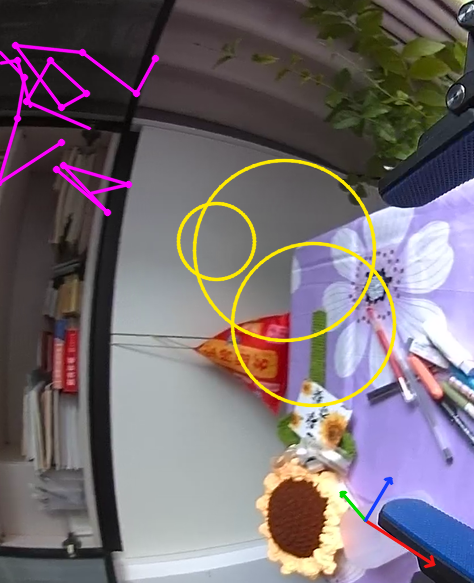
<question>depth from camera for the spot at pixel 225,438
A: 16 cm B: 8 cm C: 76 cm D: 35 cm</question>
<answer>C: 76 cm</answer>
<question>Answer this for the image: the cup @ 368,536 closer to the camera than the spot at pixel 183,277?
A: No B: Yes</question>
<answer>B: Yes</answer>
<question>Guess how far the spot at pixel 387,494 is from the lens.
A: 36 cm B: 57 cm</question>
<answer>A: 36 cm</answer>
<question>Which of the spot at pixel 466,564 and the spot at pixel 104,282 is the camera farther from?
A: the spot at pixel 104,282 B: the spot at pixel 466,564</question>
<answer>A: the spot at pixel 104,282</answer>
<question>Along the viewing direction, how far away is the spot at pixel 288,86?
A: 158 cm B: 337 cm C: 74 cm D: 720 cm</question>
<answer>C: 74 cm</answer>
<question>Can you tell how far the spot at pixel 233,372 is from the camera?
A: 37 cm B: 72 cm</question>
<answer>B: 72 cm</answer>
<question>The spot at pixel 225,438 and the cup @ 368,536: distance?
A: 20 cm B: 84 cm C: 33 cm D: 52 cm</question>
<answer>D: 52 cm</answer>
